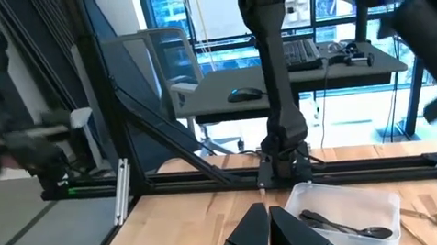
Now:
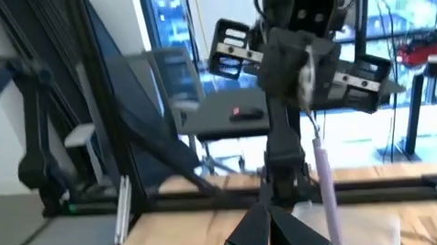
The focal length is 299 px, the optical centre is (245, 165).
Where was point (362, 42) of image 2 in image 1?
[363, 19]
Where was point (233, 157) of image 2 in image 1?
[232, 139]
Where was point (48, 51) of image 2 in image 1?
[41, 33]
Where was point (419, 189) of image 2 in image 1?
[419, 168]
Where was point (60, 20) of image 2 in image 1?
[52, 0]
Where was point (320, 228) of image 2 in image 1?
[320, 207]
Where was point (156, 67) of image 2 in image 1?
[152, 48]
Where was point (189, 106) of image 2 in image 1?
[187, 88]
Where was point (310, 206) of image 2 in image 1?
[310, 187]
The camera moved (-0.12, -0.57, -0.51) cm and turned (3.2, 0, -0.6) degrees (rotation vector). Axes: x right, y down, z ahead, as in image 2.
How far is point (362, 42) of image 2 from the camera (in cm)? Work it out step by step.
Match in image 1: (363, 19)
Lens distortion: small
With the camera's turn undone = (363, 19) rotated by (-3.2, 0, 0.6) degrees = (361, 40)
Disparity in y = 40 - 42 = -2 px, too small to triangulate
Estimated depth ≈ 120.7 cm
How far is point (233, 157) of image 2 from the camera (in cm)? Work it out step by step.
Match in image 1: (232, 139)
Lens distortion: small
With the camera's turn undone = (232, 139) rotated by (-3.2, 0, 0.6) degrees = (232, 156)
Disparity in x = 232 - 233 = -1 px, too small to triangulate
Estimated depth ≈ 272.8 cm
